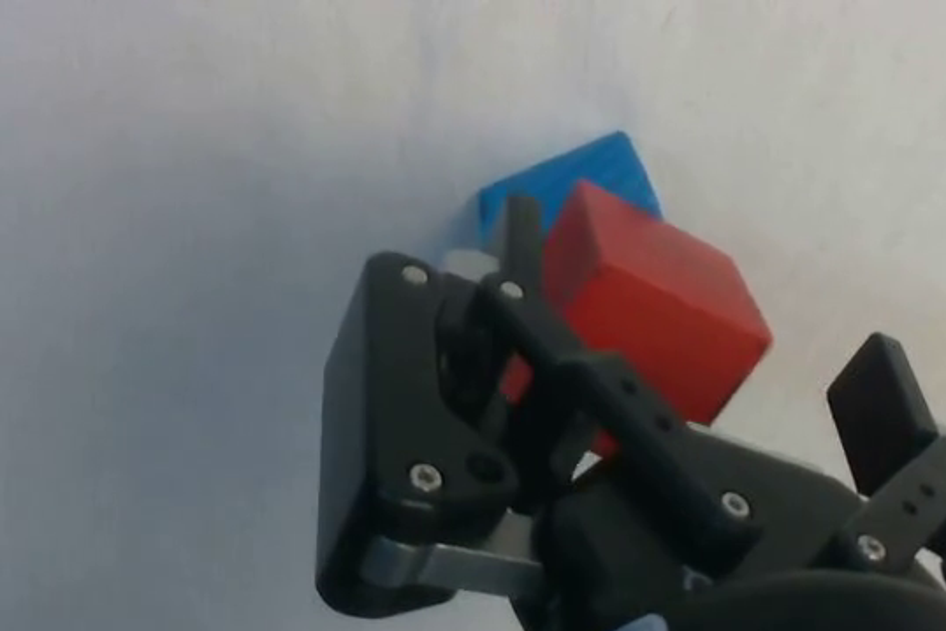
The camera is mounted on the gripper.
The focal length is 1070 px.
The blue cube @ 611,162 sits 30.6 cm from the camera.
